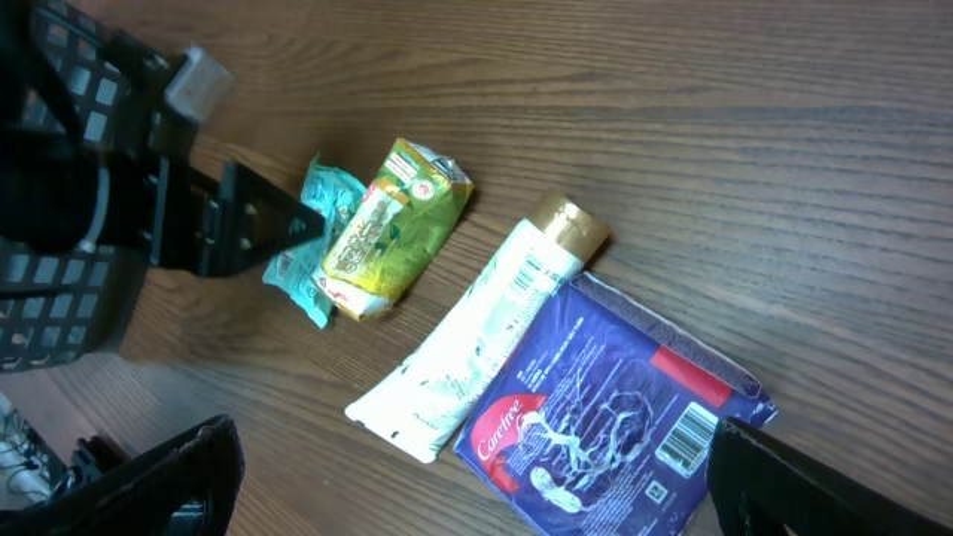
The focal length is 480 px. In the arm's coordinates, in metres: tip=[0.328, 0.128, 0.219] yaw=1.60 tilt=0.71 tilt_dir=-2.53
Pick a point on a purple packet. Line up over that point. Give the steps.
Purple packet: pixel (603, 404)
Going straight down, the gripper lands at: (616, 379)
Gap right in the image: about -0.006 m
Gap up in the image: about -0.013 m
Image right, in the arm's axes = (cos(yaw), sin(yaw)) = (cos(1.60), sin(1.60)) = (-0.029, 1.000)
Image up, in the arm's axes = (-sin(yaw), cos(yaw)) = (-1.000, -0.029)
Move = gap right * image right + gap up * image up = -0.006 * (-0.029, 1.000) + (-0.013) * (-1.000, -0.029) = (0.013, -0.006) m
Goal = tip + move = (0.328, 0.128) + (0.013, -0.006) = (0.341, 0.122) m
Distance to move = sqrt(0.013^2 + (-0.006)^2) = 0.014 m
Lined up before moving (within 0.02 m)? 0.014 < 0.02, so yes
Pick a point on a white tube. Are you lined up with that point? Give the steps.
White tube: pixel (411, 410)
Going straight down, the gripper lands at: (616, 379)
Gap right in the image: about -0.134 m
Gap up in the image: about -0.027 m
Image right, in the arm's axes = (cos(yaw), sin(yaw)) = (cos(1.60), sin(1.60)) = (-0.029, 1.000)
Image up, in the arm's axes = (-sin(yaw), cos(yaw)) = (-1.000, -0.029)
Move = gap right * image right + gap up * image up = -0.134 * (-0.029, 1.000) + (-0.027) * (-1.000, -0.029) = (0.031, -0.133) m
Goal = tip + move = (0.328, 0.128) + (0.031, -0.133) = (0.359, -0.005) m
Distance to move = sqrt(0.031^2 + (-0.133)^2) = 0.137 m
Lined up (within 0.02 m)? 0.137 >= 0.02, so no
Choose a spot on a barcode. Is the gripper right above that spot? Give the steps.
Barcode: pixel (682, 448)
Going straight down, the gripper lands at: (616, 379)
Gap right in the image: about 0.030 m
Gap up in the image: about -0.032 m
Image right, in the arm's axes = (cos(yaw), sin(yaw)) = (cos(1.60), sin(1.60)) = (-0.029, 1.000)
Image up, in the arm's axes = (-sin(yaw), cos(yaw)) = (-1.000, -0.029)
Move = gap right * image right + gap up * image up = 0.030 * (-0.029, 1.000) + (-0.032) * (-1.000, -0.029) = (0.031, 0.031) m
Goal = tip + move = (0.328, 0.128) + (0.031, 0.031) = (0.359, 0.159) m
Distance to move = sqrt(0.031^2 + 0.031^2) = 0.044 m
Lined up (within 0.02 m)? 0.044 >= 0.02, so no
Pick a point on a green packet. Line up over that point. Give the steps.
Green packet: pixel (332, 192)
Going straight down, the gripper lands at: (616, 379)
Gap right in the image: about -0.227 m
Gap up in the image: about 0.137 m
Image right, in the arm's axes = (cos(yaw), sin(yaw)) = (cos(1.60), sin(1.60)) = (-0.029, 1.000)
Image up, in the arm's axes = (-sin(yaw), cos(yaw)) = (-1.000, -0.029)
Move = gap right * image right + gap up * image up = -0.227 * (-0.029, 1.000) + 0.137 * (-1.000, -0.029) = (-0.130, -0.231) m
Goal = tip + move = (0.328, 0.128) + (-0.130, -0.231) = (0.198, -0.103) m
Distance to move = sqrt((-0.130)^2 + (-0.231)^2) = 0.265 m
Lined up before moving (within 0.02 m)? 0.265 >= 0.02, so no
